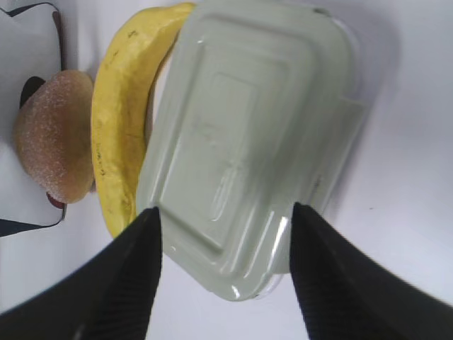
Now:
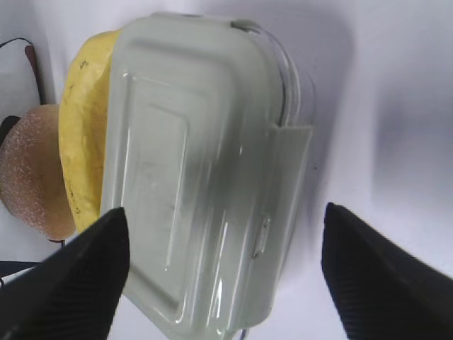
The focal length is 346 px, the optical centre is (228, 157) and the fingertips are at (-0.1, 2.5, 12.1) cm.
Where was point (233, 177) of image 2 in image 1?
[298, 141]
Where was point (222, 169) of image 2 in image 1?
[288, 133]
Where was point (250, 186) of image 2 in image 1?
[312, 150]
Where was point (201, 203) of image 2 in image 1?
[260, 162]
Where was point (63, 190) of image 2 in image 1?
[85, 154]
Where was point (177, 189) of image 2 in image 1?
[236, 149]
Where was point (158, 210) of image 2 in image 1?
[213, 167]
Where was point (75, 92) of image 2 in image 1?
[118, 59]
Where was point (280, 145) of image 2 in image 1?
[344, 116]
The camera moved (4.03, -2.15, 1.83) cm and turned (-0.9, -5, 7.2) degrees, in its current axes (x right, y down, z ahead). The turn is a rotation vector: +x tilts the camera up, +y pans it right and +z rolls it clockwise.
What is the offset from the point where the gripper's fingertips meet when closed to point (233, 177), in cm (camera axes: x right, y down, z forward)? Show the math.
Match in image 1: (298, 141)
Lens distortion: small
Corrected for the turn = (298, 141) rotated by (0.9, 5, -7.2) degrees = (327, 124)
Disparity in x = 327 − 233 = 94 px
Pixels from centre = 327 − 228 = 99 px
Depth = (focal length × move right − pixels from centre × move ahead) ÷ disparity = (346 × 4.03 − 99 × 1.83) ÷ 94 = (1394.38 − 181.17) ÷ 94 = 1213.21 ÷ 94 = 12.9 cm
Right of the camera = (x − centre x) × depth ÷ focal length = (233 − 228) × 12.9 ÷ 346 = 0.2 cm
Down from the camera = (y − centre y) × depth ÷ focal length = (177 − 157) × 12.9 ÷ 346 = 0.7 cm
From the fingertips = (right, down, depth) − fingertips = (0.2, 0.7, 12.9) − (-0.1, 2.5, 12.1) = (0.3, -1.8, 0.8) cm
Between the fingers? maybe
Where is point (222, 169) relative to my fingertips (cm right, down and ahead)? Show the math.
Match in image 1: (288, 133)
Lens distortion: small
Corrected for the turn = (288, 133) rotated by (0.9, 5, -7.2) degrees = (316, 118)
Disparity in x = 316 − 222 = 94 px
Pixels from centre = 316 − 228 = 88 px
Depth = (focal length × move right − pixels from centre × move ahead) ÷ disparity = (346 × 4.03 − 88 × 1.83) ÷ 94 = (1394.38 − 161.04) ÷ 94 = 1233.34 ÷ 94 = 13.1 cm
Right of the camera = (x − centre x) × depth ÷ focal length = (222 − 228) × 13.1 ÷ 346 = -0.2 cm
Down from the camera = (y − centre y) × depth ÷ focal length = (169 − 157) × 13.1 ÷ 346 = 0.5 cm
From the fingertips = (right, down, depth) − fingertips = (-0.2, 0.5, 13.1) − (-0.1, 2.5, 12.1) = (-0.1, -2.0, 1.0) cm
Between the fingers? no
